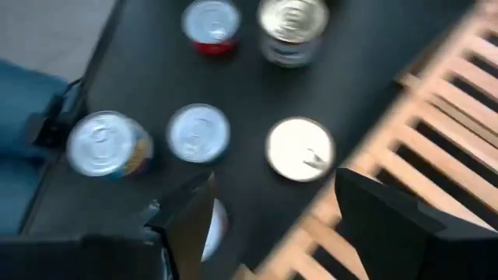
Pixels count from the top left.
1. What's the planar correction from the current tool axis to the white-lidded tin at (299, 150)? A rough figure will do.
59 millimetres to the right, 76 millimetres down.
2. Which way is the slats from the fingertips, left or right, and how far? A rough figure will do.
156 millimetres to the right.
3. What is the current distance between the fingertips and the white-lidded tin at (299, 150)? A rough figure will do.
237 millimetres.
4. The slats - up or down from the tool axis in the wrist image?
Up.
